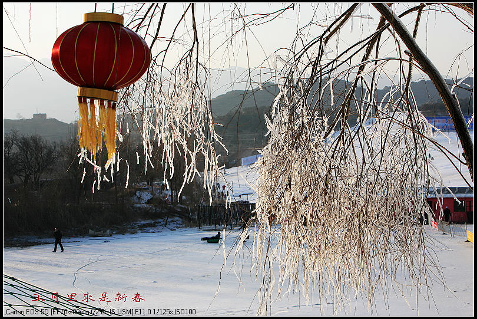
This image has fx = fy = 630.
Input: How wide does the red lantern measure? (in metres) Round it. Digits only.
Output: 0.4
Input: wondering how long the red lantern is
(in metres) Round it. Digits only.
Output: 0.6
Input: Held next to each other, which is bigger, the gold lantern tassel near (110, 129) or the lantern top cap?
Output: gold lantern tassel
